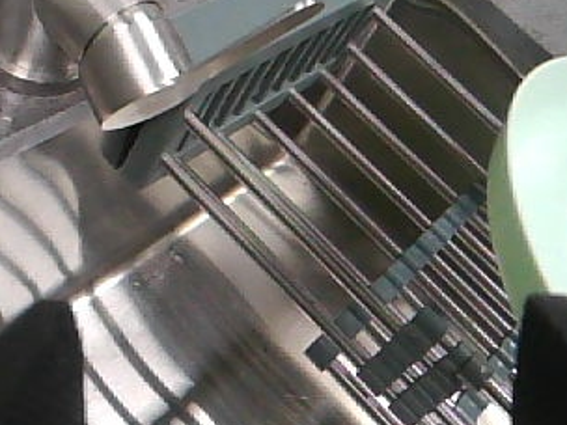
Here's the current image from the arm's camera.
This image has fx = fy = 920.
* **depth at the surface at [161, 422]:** 52.5 centimeters
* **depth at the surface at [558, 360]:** 10.4 centimeters
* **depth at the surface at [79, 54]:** 33.3 centimeters
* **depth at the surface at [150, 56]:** 32.6 centimeters
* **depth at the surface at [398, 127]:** 54.5 centimeters
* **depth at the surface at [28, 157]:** 36.7 centimeters
